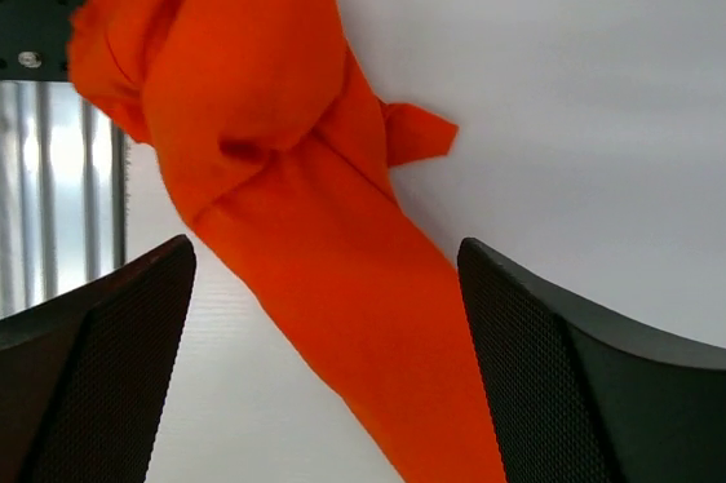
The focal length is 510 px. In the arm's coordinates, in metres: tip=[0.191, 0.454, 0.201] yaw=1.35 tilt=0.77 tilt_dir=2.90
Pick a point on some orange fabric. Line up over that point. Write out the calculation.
Orange fabric: pixel (208, 44)
Where the gripper would land: (322, 187)
Gap right in the picture ≈ -0.059 m
Gap up in the picture ≈ 0.078 m
Picture right, in the arm's axes = (cos(yaw), sin(yaw)) = (cos(1.35), sin(1.35)) = (0.219, 0.976)
Picture up, in the arm's axes = (-sin(yaw), cos(yaw)) = (-0.976, 0.219)
Move = gap right × picture right + gap up × picture up = -0.059 × (0.219, 0.976) + 0.078 × (-0.976, 0.219) = (-0.089, -0.041) m
New position = tip + move = (0.191, 0.454) + (-0.089, -0.041) = (0.102, 0.413) m
Length of the move = √((-0.089)² + (-0.041)²) = 0.098 m
Already lined up (within 0.02 m)? 0.098 ≥ 0.02, so no
